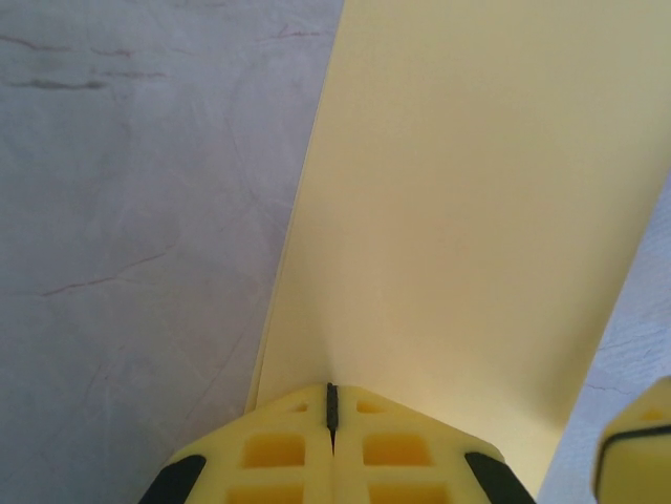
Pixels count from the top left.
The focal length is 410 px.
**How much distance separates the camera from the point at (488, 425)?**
14.5 cm

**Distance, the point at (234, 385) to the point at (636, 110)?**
16.0 cm

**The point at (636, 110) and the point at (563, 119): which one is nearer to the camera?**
the point at (563, 119)

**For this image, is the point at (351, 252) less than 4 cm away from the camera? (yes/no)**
no

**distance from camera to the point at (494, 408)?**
14.4 cm

